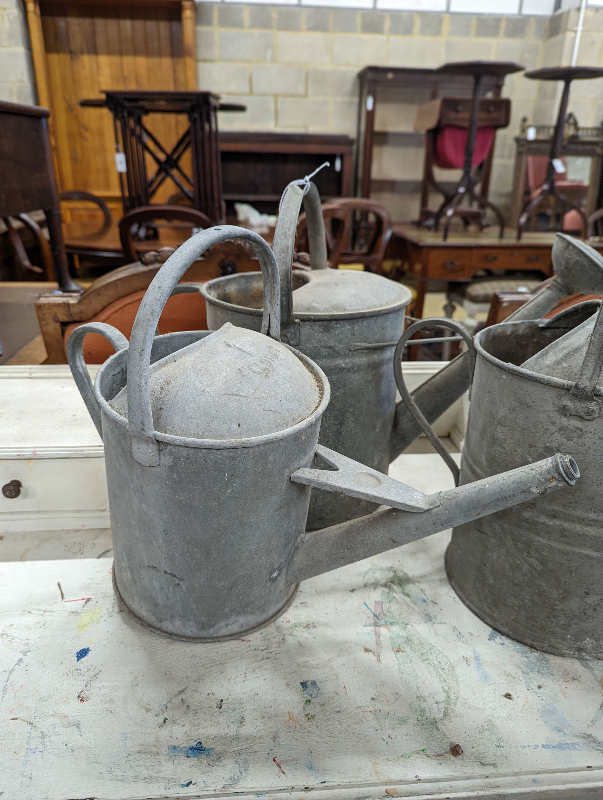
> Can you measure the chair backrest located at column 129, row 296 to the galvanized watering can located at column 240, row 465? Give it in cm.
78.5 centimeters.
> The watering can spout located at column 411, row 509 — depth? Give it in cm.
70.6 centimeters.
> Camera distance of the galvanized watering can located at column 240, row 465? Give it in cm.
67.9 centimeters.
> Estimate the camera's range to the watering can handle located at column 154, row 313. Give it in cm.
63.7 centimeters.
